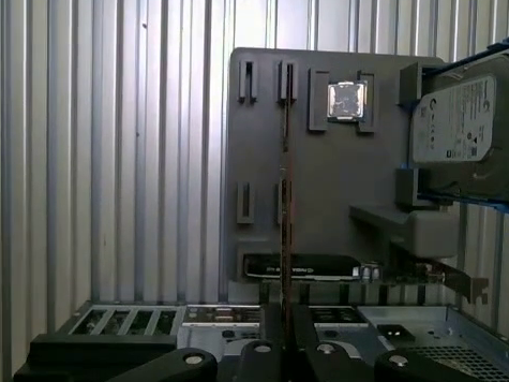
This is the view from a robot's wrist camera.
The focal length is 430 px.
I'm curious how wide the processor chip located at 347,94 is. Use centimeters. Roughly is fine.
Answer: 3 cm
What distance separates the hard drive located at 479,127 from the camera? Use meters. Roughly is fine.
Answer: 0.29 m
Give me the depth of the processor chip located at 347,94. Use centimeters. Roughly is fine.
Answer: 38 cm
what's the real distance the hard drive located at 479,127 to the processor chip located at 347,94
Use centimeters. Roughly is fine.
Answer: 12 cm
